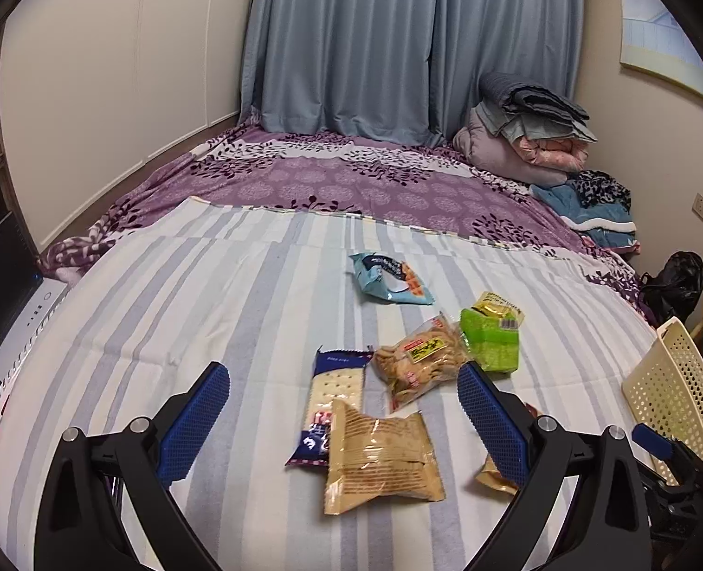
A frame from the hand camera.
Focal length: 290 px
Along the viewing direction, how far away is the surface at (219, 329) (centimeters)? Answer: Looks like 28.9 cm.
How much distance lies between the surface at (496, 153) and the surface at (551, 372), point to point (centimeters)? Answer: Straight line: 119.8 cm.
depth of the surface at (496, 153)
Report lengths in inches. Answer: It's about 44.3 in away.
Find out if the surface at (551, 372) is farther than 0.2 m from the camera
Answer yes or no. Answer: yes
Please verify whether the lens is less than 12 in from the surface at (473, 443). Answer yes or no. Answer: yes
